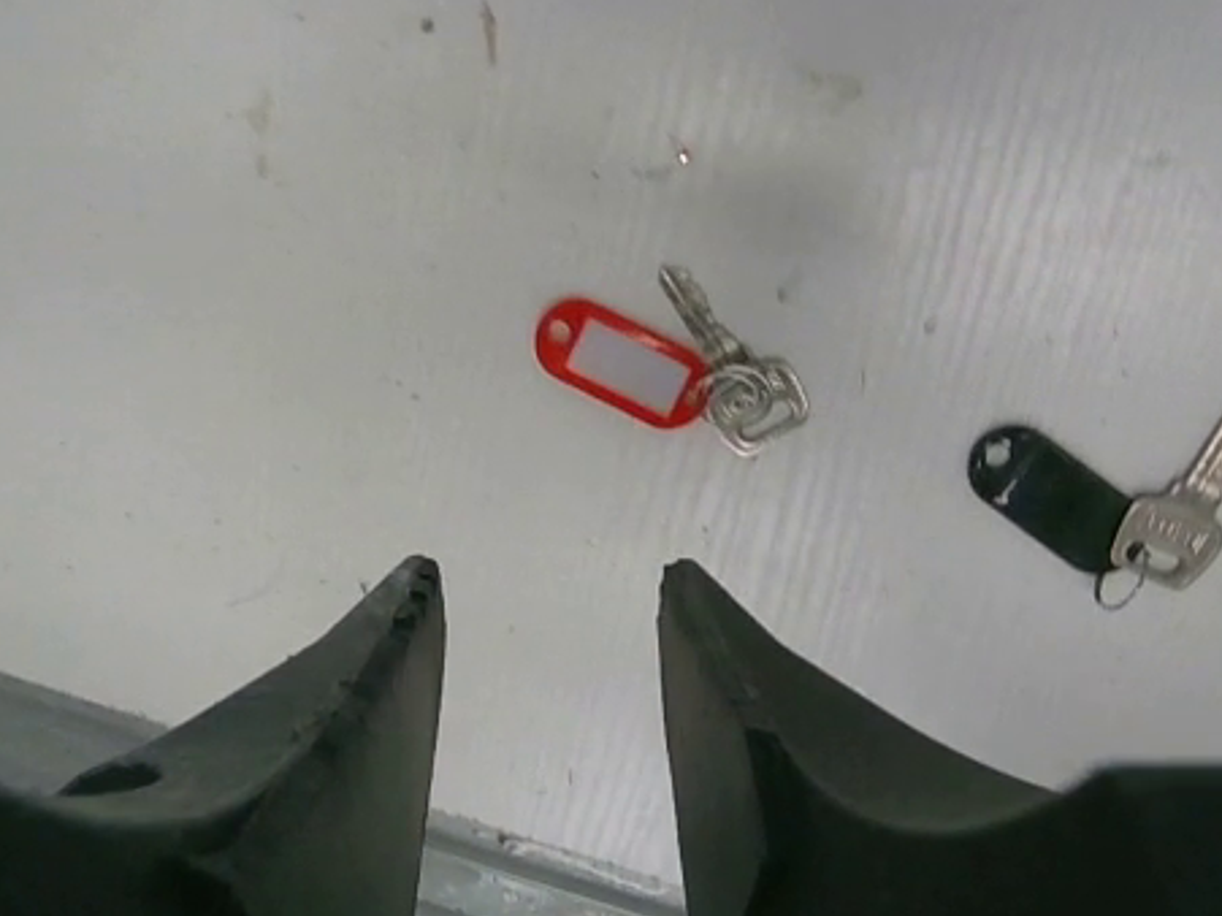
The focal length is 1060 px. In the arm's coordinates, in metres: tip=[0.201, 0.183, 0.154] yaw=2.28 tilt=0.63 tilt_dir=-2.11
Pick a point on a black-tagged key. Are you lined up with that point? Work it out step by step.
Black-tagged key: pixel (1025, 475)
Where the gripper would land if it went straight down: (675, 382)
Offset right in the picture ≈ 0.088 m
Offset up in the picture ≈ -0.019 m
Picture right, in the arm's axes = (cos(yaw), sin(yaw)) = (cos(2.28), sin(2.28)) = (-0.651, 0.759)
Picture up, in the arm's axes = (-sin(yaw), cos(yaw)) = (-0.759, -0.651)
Move = offset right * picture right + offset up * picture up = 0.088 * (-0.651, 0.759) + (-0.019) * (-0.759, -0.651) = (-0.043, 0.079) m
Target = tip + move = (0.201, 0.183) + (-0.043, 0.079) = (0.158, 0.262) m
Length of the move = sqrt((-0.043)^2 + 0.079^2) = 0.090 m
Lined up (within 0.02 m)? 0.090 >= 0.02, so no
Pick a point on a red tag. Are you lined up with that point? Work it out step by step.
Red tag: pixel (592, 348)
Where the gripper would land if it went straight down: (675, 382)
Offset right in the picture ≈ -0.023 m
Offset up in the picture ≈ 0.009 m
Picture right, in the arm's axes = (cos(yaw), sin(yaw)) = (cos(2.28), sin(2.28)) = (-0.651, 0.759)
Picture up, in the arm's axes = (-sin(yaw), cos(yaw)) = (-0.759, -0.651)
Move = offset right * picture right + offset up * picture up = -0.023 * (-0.651, 0.759) + 0.009 * (-0.759, -0.651) = (0.008, -0.023) m
Target = tip + move = (0.201, 0.183) + (0.008, -0.023) = (0.209, 0.160) m
Length of the move = sqrt(0.008^2 + (-0.023)^2) = 0.024 m
Lined up (within 0.02 m)? 0.024 >= 0.02, so no
